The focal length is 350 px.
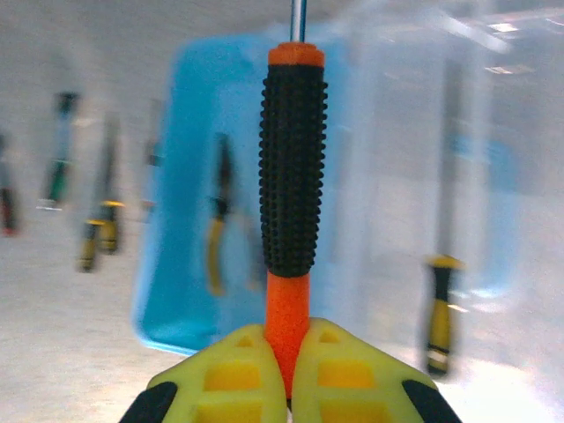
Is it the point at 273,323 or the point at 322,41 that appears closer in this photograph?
the point at 273,323

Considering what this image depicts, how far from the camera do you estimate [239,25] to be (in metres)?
0.381

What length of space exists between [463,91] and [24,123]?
54.1 centimetres

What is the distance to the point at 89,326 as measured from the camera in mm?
385

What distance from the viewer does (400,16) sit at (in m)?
0.325

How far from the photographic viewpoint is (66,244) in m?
0.413

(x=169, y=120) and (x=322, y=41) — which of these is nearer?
(x=322, y=41)

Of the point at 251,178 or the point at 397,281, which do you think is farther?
the point at 251,178

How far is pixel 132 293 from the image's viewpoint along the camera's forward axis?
1.227ft

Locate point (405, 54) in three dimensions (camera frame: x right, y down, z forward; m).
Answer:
(0.114, -0.150, 0.318)

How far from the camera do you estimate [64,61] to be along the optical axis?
1.513ft

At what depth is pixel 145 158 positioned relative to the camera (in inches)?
15.51

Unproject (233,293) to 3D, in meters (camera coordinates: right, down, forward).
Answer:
(-0.048, 0.076, 0.332)

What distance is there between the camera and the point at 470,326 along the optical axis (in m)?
0.271

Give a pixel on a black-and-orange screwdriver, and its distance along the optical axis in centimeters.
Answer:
(291, 167), 7.3 centimeters

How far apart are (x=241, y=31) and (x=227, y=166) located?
0.158m

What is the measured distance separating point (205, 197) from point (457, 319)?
0.835 ft

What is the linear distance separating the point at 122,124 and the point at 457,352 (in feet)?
1.385
